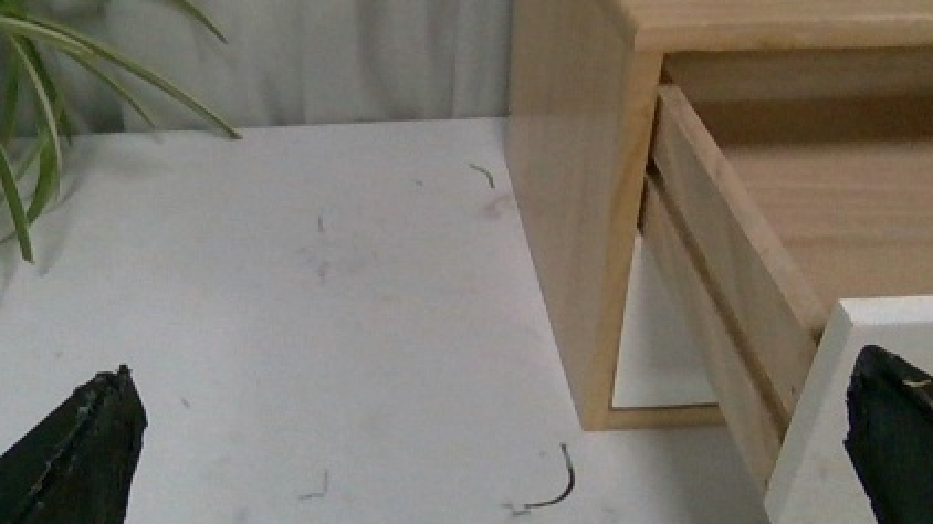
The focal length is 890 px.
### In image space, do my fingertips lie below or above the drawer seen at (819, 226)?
The fingertips appear below the drawer seen at (819, 226) in the picture.

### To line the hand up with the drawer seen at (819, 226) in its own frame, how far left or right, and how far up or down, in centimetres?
Shift 16.7 centimetres right and 13.0 centimetres down.

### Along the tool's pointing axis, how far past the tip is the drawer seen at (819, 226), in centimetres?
About 22.2 centimetres along the axis.

